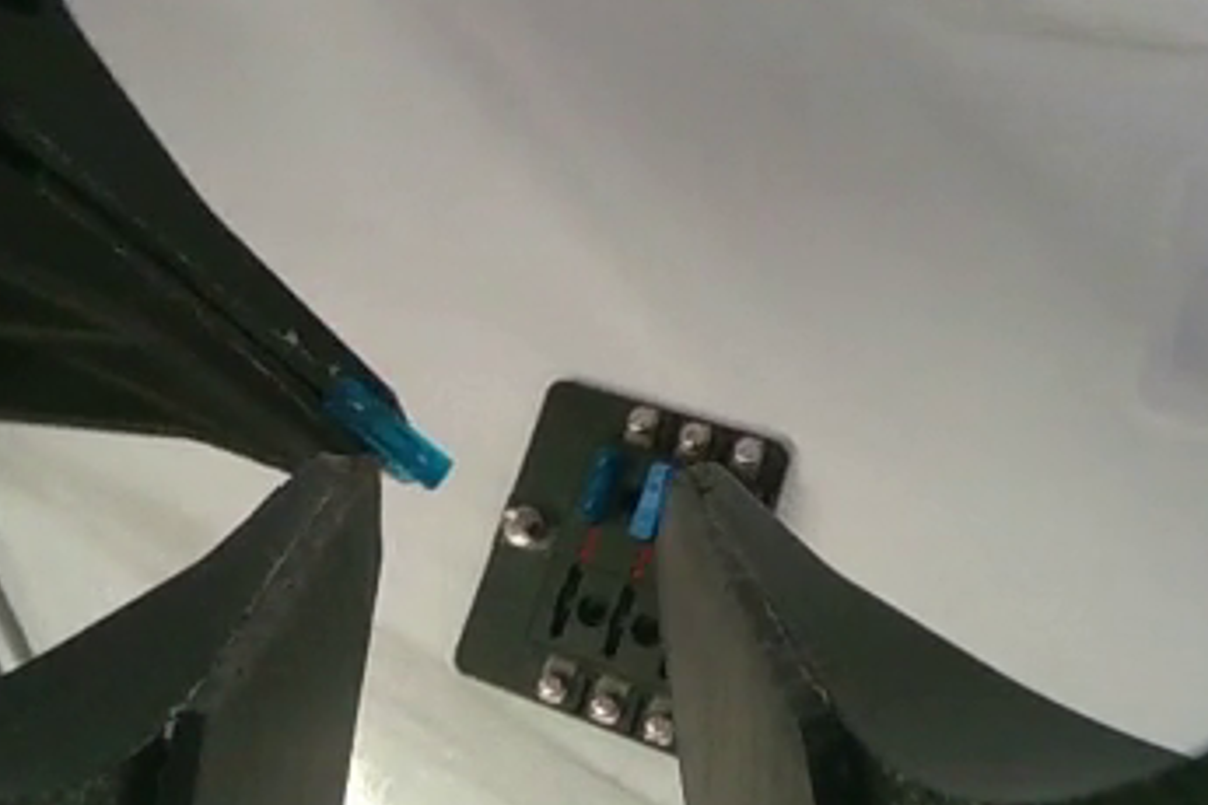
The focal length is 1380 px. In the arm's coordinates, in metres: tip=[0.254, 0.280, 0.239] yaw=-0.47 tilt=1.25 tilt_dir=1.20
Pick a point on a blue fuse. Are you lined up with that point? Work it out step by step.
Blue fuse: pixel (596, 488)
Going straight down, the gripper lands at: (786, 681)
Offset right in the picture ≈ -0.043 m
Offset up in the picture ≈ 0.049 m
Picture right, in the arm's axes = (cos(yaw), sin(yaw)) = (cos(-0.47), sin(-0.47)) = (0.892, -0.453)
Picture up, in the arm's axes = (-sin(yaw), cos(yaw)) = (0.453, 0.892)
Move = offset right × picture right + offset up × picture up = -0.043 × (0.892, -0.453) + 0.049 × (0.453, 0.892) = (-0.016, 0.063) m
Goal = tip + move = (0.254, 0.280) + (-0.016, 0.063) = (0.238, 0.343) m
Distance to move = √((-0.016)² + 0.063²) = 0.065 m
Lined up (within 0.02 m)? 0.065 ≥ 0.02, so no
